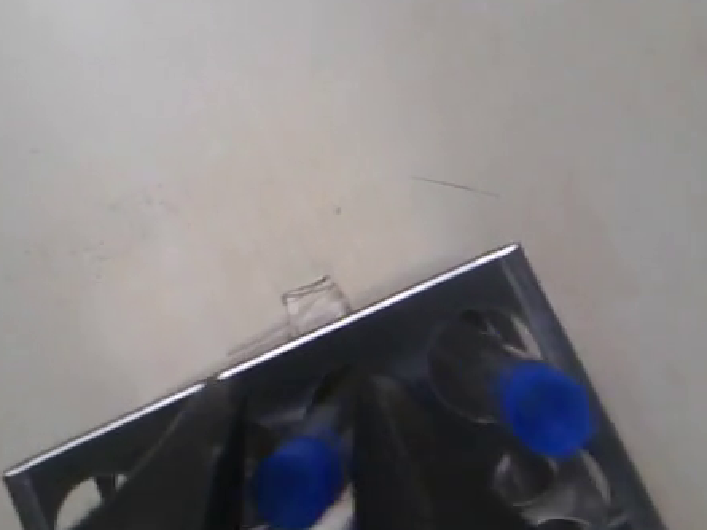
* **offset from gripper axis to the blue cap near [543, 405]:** 34 mm to the right, 9 mm up
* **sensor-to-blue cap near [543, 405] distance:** 111 mm
